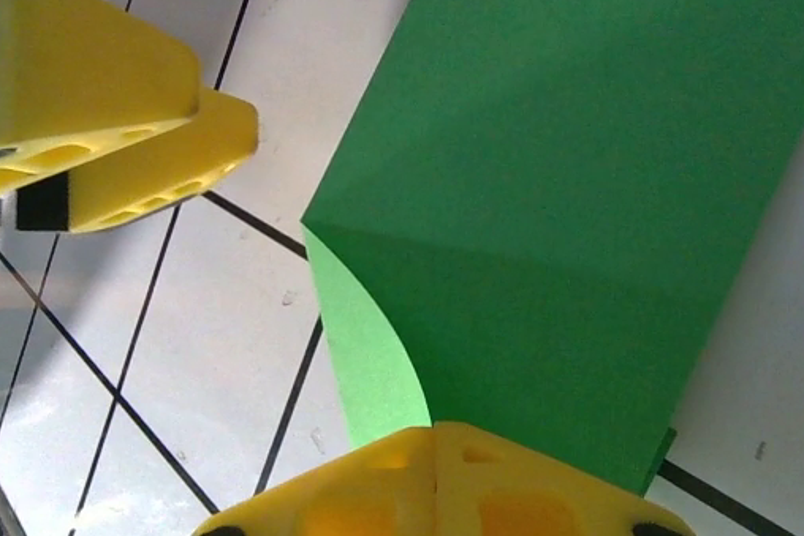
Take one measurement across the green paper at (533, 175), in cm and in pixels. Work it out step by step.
Actual span ≈ 9.7 cm
Opposite edges: (362, 100), (739, 265)
Span in the image = √((739 − 362)² + (265 − 100)²) = 412 px
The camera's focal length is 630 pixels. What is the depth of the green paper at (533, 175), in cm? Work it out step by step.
Depth = focal length × actual span / span in the image = 630 × 9.7 / 412 = 14.8 cm
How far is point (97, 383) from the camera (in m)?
0.285
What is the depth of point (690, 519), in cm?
13.0
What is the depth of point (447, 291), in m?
0.142
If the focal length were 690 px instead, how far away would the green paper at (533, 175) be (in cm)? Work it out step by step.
Depth = focal length × actual span / span in the image = 690 × 9.7 / 412 = 16.2 cm
